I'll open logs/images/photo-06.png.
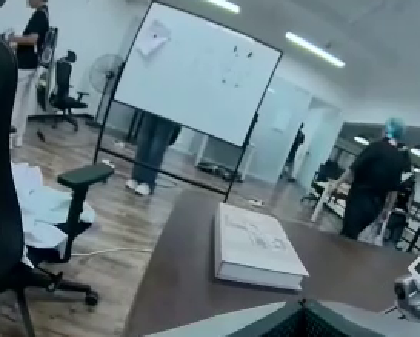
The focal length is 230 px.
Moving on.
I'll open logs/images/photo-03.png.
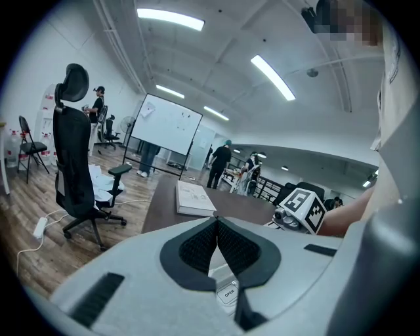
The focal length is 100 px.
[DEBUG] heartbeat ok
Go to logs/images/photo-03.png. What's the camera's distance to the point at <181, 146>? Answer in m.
approximately 1.85 metres
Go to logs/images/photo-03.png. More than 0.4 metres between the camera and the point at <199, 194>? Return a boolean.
true
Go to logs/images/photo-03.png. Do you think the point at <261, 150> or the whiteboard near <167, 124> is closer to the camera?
the whiteboard near <167, 124>
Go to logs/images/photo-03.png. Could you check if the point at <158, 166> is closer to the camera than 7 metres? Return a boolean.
true
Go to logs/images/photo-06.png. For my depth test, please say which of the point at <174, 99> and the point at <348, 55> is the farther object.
the point at <348, 55>
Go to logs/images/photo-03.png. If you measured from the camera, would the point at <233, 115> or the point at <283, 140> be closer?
the point at <283, 140>
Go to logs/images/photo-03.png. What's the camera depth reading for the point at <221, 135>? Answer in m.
approximately 5.16 metres
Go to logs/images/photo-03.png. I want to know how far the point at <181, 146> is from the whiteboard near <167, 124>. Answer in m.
approximately 0.49 metres
